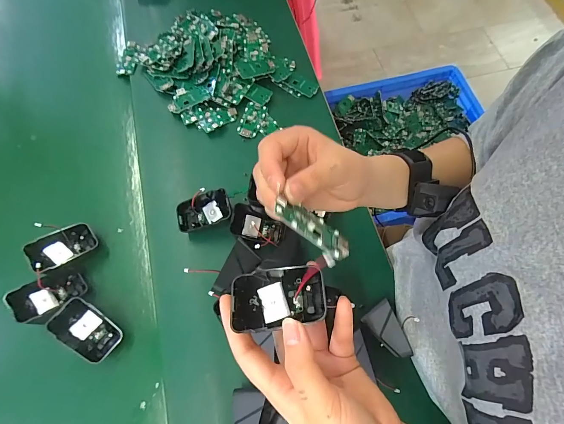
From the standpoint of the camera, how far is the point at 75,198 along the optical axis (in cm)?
46.3

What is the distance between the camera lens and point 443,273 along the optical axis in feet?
0.870

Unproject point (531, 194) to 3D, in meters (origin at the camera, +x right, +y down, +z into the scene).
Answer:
(0.168, -0.011, 0.197)

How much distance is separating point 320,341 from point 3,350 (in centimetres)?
37.3

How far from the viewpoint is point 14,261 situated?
42.8 centimetres

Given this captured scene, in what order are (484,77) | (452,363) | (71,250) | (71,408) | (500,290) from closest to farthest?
(500,290)
(452,363)
(71,408)
(71,250)
(484,77)

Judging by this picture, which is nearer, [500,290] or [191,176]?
[500,290]

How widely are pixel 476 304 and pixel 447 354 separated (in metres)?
0.100

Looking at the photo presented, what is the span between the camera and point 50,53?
577 millimetres

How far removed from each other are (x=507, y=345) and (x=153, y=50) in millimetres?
595

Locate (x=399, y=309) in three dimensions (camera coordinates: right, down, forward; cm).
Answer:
(14.6, 12.1, 36.9)

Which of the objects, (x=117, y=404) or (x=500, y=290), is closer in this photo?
(x=500, y=290)

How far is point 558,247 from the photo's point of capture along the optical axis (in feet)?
0.564

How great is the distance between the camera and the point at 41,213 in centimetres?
45.4

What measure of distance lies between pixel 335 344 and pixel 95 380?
293mm

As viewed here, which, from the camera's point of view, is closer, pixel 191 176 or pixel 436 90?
pixel 191 176

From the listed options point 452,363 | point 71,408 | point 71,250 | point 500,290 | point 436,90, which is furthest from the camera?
point 436,90

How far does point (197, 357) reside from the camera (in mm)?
369

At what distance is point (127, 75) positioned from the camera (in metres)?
0.542

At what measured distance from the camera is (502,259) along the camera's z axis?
0.670 ft

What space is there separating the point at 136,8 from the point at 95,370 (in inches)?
23.85

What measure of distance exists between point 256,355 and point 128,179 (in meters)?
0.348

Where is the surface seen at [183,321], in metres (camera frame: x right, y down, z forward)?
(-0.117, 0.134, 0.386)
